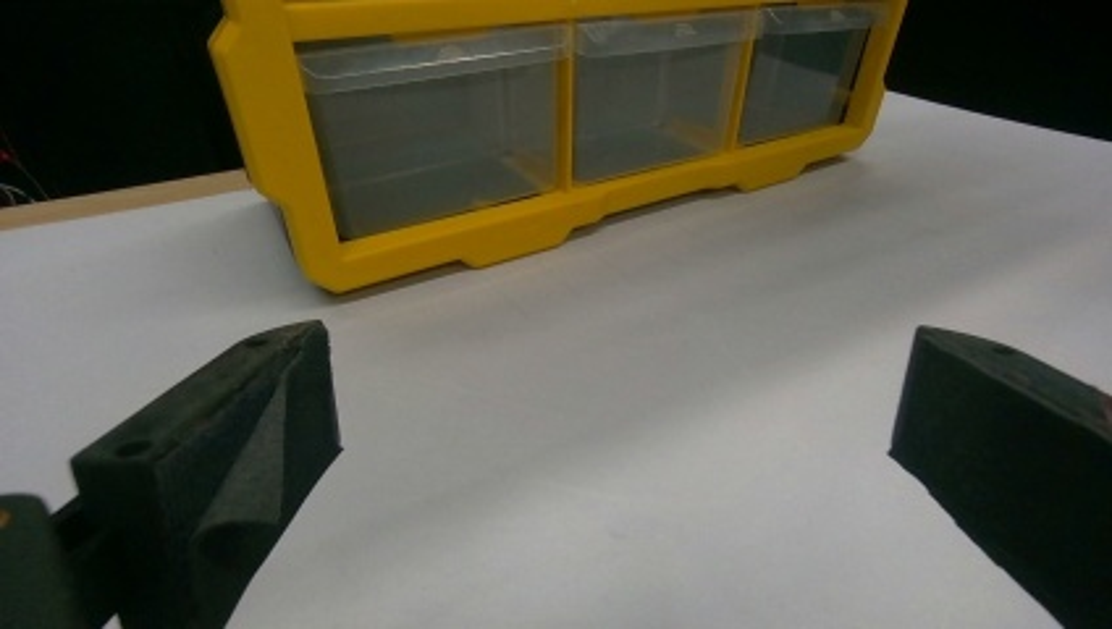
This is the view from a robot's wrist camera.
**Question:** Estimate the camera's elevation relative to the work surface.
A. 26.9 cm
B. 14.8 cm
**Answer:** B. 14.8 cm

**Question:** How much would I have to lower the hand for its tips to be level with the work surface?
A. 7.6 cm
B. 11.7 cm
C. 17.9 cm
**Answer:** A. 7.6 cm

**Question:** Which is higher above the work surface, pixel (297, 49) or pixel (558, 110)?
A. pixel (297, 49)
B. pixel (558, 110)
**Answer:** A. pixel (297, 49)

